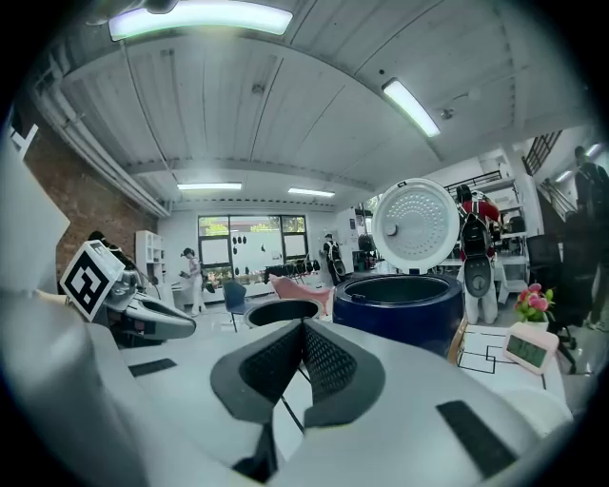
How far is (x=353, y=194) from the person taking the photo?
400.1cm

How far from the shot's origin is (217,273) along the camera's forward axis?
3.465 m

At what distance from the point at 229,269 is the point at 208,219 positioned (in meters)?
1.468

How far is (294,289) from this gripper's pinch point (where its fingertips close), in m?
1.569

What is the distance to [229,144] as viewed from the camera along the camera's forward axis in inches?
66.47

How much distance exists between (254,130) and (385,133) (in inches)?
75.81

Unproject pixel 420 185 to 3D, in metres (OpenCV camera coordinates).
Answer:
(0.315, -0.173, 0.315)

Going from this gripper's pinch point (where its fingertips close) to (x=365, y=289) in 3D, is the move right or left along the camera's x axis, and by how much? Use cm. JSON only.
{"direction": "right", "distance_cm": 17.4}

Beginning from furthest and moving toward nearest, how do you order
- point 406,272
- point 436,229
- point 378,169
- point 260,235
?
1. point 260,235
2. point 378,169
3. point 406,272
4. point 436,229

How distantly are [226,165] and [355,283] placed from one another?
2.648m

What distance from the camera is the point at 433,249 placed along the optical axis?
0.305 m

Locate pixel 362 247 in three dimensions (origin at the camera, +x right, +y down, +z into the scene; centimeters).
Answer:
(204.3, -0.1, 498.8)

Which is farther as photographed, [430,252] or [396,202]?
[396,202]

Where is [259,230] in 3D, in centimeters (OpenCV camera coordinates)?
(-132.9, -49.6, 404.1)

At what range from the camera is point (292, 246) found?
448.5 cm

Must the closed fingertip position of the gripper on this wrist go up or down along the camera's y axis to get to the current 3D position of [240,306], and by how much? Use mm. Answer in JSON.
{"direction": "down", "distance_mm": 791}

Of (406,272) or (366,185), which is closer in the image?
(406,272)

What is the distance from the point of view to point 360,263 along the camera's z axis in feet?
15.507

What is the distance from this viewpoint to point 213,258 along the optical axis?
343.2cm

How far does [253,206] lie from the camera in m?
3.839

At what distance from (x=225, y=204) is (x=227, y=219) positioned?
41.5cm

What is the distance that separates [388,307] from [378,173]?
144.57 inches

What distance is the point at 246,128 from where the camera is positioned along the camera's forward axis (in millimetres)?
1491

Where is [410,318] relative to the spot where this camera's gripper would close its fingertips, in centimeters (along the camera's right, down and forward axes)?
(15.9, 4.8, 6.2)

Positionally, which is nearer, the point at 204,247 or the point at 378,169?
the point at 378,169

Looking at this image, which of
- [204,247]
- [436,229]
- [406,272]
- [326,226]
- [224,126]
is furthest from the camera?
[326,226]

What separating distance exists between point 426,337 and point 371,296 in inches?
8.62
